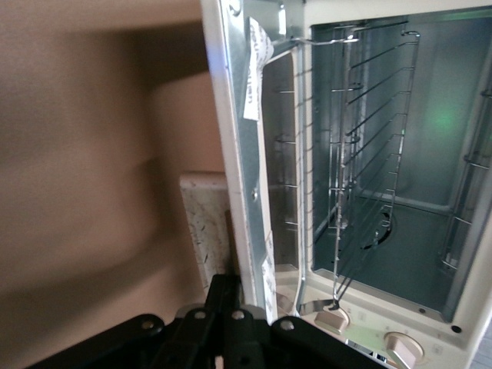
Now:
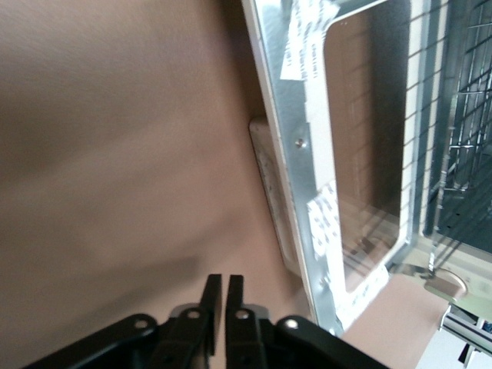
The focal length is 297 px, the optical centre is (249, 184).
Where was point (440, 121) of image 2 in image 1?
[318, 167]
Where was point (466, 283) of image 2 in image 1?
[348, 314]
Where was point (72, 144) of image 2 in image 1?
out of view
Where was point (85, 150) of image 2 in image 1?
out of view
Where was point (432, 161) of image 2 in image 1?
[313, 203]
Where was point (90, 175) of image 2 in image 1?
out of view
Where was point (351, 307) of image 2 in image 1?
hidden
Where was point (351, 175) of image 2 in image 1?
hidden
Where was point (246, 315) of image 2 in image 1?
on the gripper
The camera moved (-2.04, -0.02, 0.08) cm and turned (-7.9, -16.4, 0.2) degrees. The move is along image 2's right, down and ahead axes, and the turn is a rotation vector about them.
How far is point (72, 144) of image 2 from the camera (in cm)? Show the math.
In image 1: out of view, so can't triangulate
Depth ≈ 12.1 cm
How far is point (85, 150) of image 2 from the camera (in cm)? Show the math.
In image 1: out of view, so can't triangulate
Depth ≈ 12.5 cm
